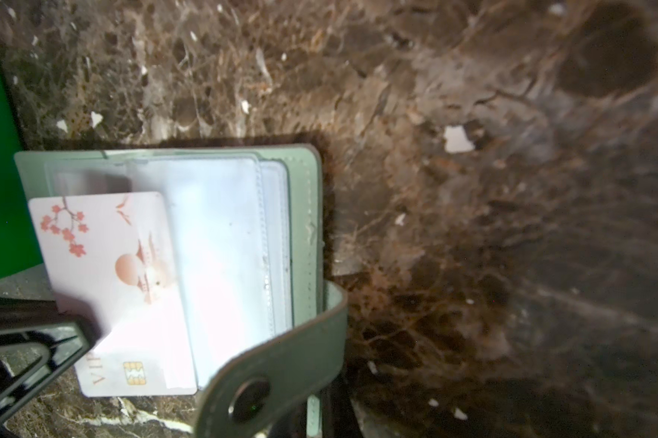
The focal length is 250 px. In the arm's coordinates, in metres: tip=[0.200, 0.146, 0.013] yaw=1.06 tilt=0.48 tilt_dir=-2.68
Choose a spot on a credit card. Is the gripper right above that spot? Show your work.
Credit card: pixel (112, 263)
Where the gripper would land: (315, 367)
Gap right in the image ≈ -0.081 m
Gap up in the image ≈ 0.036 m
Image right, in the arm's axes = (cos(yaw), sin(yaw)) = (cos(1.06), sin(1.06)) = (0.489, 0.872)
Image up, in the arm's axes = (-sin(yaw), cos(yaw)) = (-0.872, 0.489)
Move = gap right × image right + gap up × image up = -0.081 × (0.489, 0.872) + 0.036 × (-0.872, 0.489) = (-0.071, -0.053) m
New position = tip + move = (0.200, 0.146) + (-0.071, -0.053) = (0.129, 0.093) m
Length of the move = √((-0.071)² + (-0.053)²) = 0.089 m
Lined up (within 0.02 m)? 0.089 ≥ 0.02, so no
